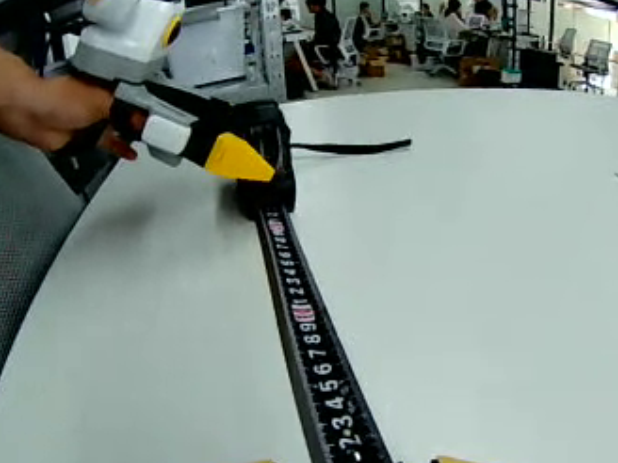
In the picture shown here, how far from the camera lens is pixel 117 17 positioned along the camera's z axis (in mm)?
225

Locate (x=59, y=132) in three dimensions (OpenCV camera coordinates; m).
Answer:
(-0.194, -0.081, 0.259)

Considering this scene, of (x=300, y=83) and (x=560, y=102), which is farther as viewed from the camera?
(x=300, y=83)

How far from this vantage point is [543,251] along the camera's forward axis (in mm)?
236

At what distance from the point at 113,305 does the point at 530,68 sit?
5270 millimetres

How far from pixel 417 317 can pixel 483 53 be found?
5.250 m

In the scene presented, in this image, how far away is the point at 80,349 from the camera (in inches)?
8.19

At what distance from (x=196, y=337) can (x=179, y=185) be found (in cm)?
23.9

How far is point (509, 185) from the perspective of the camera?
0.327 m

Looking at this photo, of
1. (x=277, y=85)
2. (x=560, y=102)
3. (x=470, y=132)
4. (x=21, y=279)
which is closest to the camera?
(x=21, y=279)

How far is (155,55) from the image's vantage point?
10.18 inches

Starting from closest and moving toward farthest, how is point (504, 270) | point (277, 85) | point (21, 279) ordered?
point (504, 270), point (21, 279), point (277, 85)

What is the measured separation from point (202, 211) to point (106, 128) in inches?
4.45

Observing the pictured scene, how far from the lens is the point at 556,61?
13.169 feet

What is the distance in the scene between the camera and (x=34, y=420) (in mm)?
162

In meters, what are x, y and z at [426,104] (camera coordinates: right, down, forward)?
(0.185, -0.211, 0.606)

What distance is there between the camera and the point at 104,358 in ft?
0.654

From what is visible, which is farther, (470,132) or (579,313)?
(470,132)

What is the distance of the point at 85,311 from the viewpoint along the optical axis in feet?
0.786

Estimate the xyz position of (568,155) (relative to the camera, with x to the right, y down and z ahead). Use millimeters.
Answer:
(297, -98, 388)

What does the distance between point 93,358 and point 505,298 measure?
24.1cm

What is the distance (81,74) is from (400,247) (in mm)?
268

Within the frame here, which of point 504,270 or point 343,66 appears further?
point 343,66
